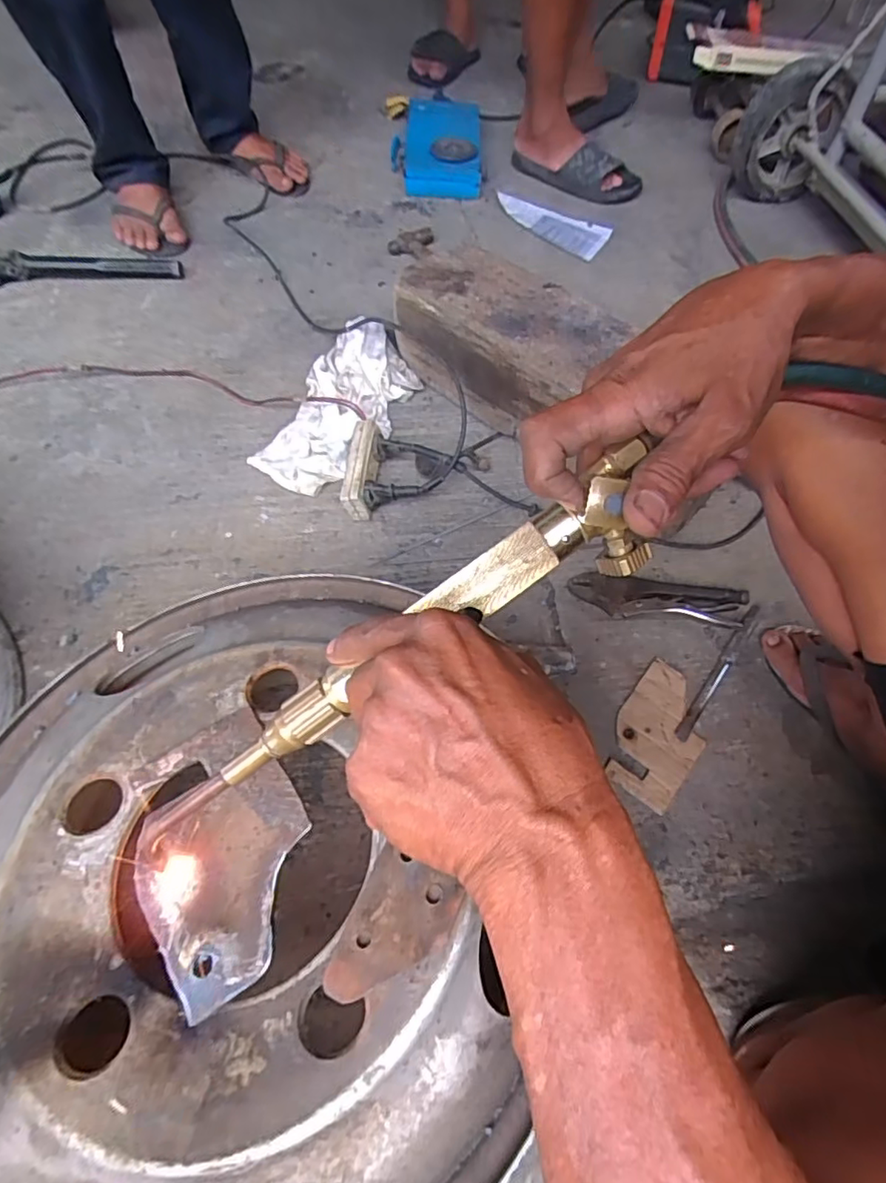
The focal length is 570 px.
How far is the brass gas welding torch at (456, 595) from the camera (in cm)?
28.1
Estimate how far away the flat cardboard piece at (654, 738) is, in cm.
60.9
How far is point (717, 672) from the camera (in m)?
0.648
